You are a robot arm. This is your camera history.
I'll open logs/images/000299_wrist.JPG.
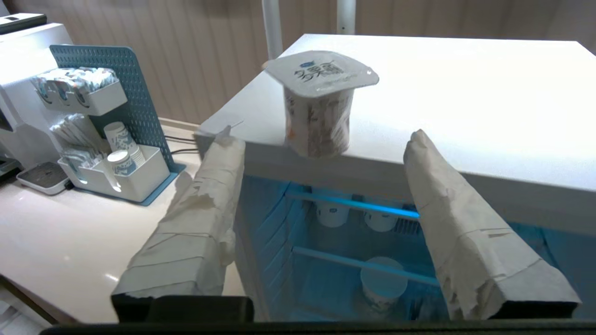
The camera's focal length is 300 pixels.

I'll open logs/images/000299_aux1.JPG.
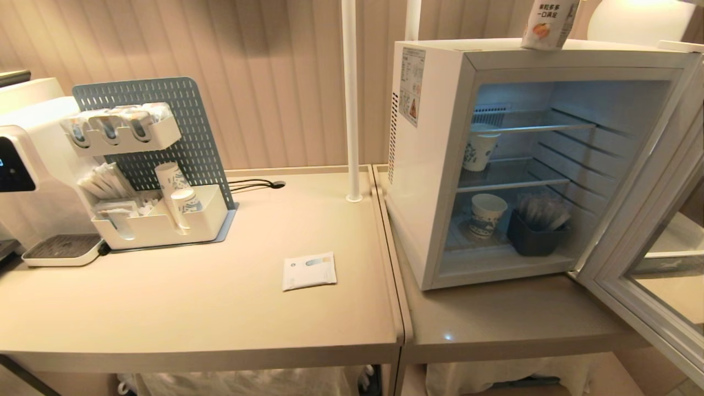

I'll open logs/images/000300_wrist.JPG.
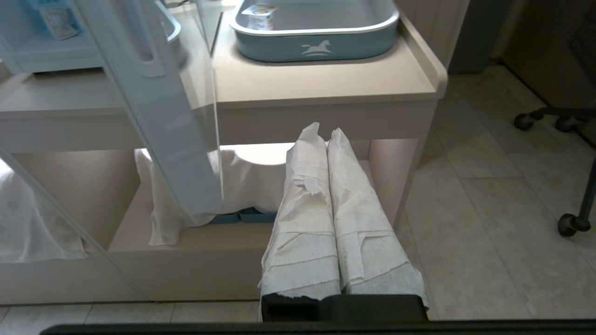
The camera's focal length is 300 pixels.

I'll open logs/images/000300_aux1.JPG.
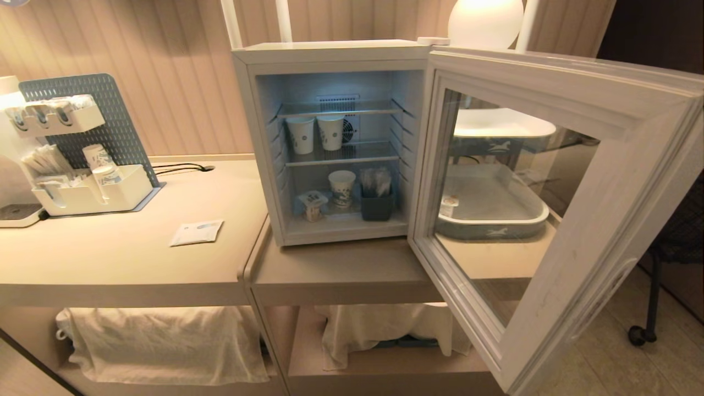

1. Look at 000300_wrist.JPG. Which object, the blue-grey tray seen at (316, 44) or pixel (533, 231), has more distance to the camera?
pixel (533, 231)
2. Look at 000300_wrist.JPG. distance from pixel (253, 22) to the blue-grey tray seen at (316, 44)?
15.2 cm
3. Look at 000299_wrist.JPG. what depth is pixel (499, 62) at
34.0 cm
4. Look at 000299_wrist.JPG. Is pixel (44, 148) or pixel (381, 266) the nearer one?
pixel (381, 266)
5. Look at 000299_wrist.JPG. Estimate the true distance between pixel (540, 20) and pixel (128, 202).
110.4 cm
